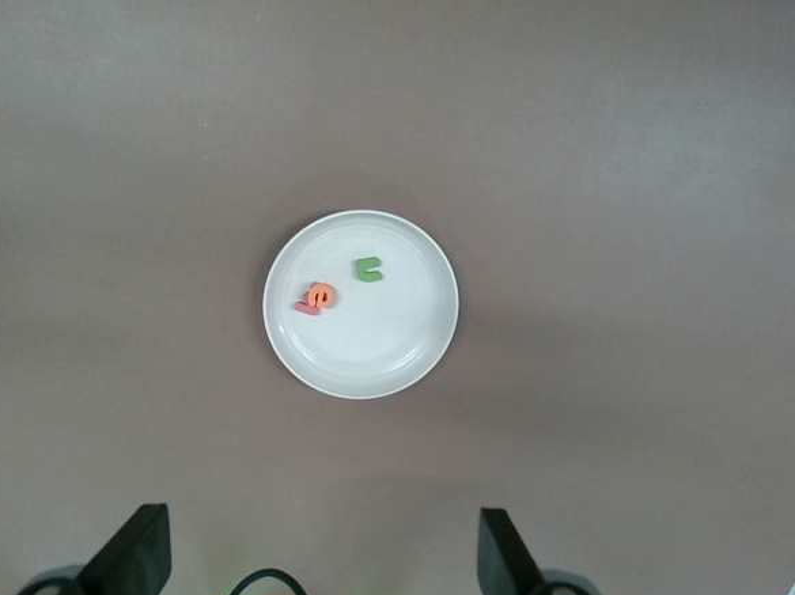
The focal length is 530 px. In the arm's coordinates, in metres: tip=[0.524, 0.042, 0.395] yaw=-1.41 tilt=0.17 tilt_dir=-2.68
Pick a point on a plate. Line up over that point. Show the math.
Plate: pixel (394, 353)
Going straight down, the gripper lands at: (329, 280)
Offset right in the picture ≈ 0.069 m
Offset up in the picture ≈ -0.082 m
Picture right, in the arm's axes = (cos(yaw), sin(yaw)) = (cos(-1.41), sin(-1.41)) = (0.160, -0.987)
Picture up, in the arm's axes = (-sin(yaw), cos(yaw)) = (0.987, 0.160)
Move = offset right × picture right + offset up × picture up = 0.069 × (0.160, -0.987) + (-0.082) × (0.987, 0.160) = (-0.070, -0.081) m
Target = tip + move = (0.524, 0.042) + (-0.070, -0.081) = (0.454, -0.039) m
Length of the move = √((-0.070)² + (-0.081)²) = 0.107 m
Already lined up (within 0.02 m)? 0.107 ≥ 0.02, so no
